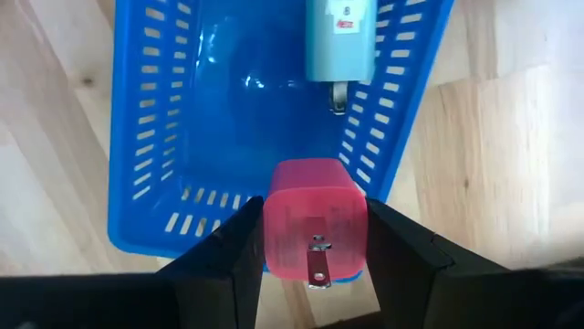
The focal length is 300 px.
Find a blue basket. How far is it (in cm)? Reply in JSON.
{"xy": [222, 113], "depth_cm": 16.6}
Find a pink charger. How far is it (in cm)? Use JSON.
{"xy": [315, 206], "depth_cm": 9.3}
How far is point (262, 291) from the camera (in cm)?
20.7
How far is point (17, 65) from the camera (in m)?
0.15
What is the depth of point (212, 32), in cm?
15.3
